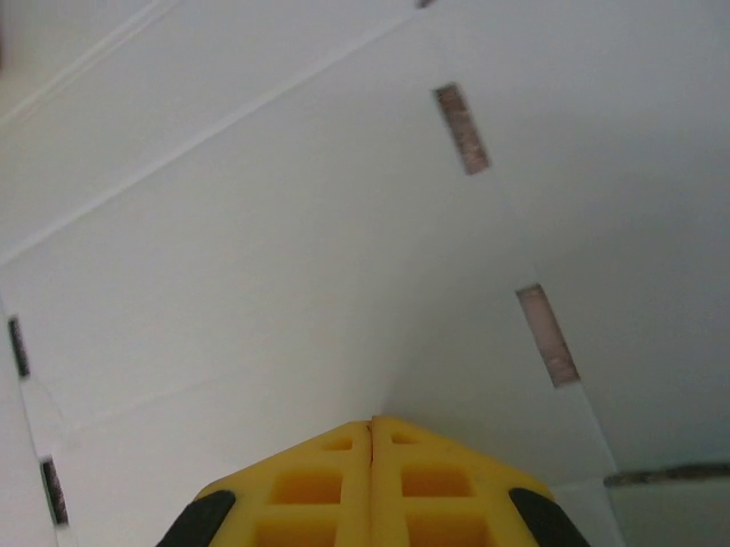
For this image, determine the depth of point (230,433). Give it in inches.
4.3 in.
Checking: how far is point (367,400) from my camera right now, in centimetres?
9.8 cm.
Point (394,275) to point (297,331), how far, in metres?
0.027 m.
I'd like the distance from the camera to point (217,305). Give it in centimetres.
11.1 cm.
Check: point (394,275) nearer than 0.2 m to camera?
Yes.
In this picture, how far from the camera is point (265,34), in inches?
4.2 in.
